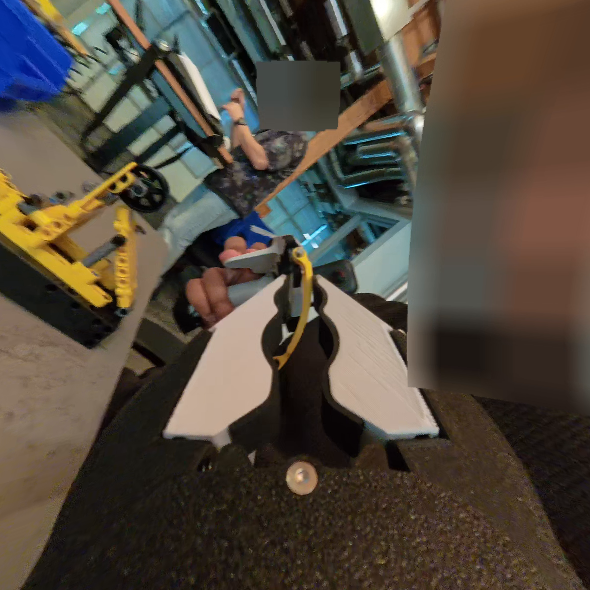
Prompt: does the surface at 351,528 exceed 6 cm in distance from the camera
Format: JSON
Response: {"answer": false}

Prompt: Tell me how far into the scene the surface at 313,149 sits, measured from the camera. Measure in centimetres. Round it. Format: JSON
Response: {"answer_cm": 276}

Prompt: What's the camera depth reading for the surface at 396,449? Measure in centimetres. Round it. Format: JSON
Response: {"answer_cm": 6}

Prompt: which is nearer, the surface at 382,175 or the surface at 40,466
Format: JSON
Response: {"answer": "surface at 40,466"}

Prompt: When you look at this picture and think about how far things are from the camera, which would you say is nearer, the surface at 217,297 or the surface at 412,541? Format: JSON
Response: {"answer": "surface at 412,541"}

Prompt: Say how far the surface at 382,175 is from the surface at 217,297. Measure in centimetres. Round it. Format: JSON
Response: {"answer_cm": 370}

